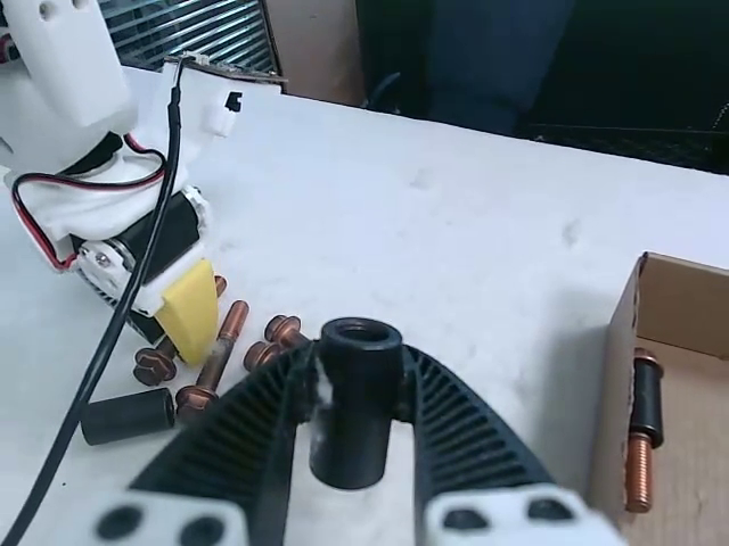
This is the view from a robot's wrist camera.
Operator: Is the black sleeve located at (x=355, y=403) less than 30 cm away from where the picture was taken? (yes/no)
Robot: Yes.
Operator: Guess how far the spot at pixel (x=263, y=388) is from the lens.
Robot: Around 11.2 cm.
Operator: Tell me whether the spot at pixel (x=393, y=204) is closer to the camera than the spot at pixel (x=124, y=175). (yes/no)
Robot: No.
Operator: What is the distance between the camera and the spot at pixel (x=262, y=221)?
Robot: Around 34.1 cm.
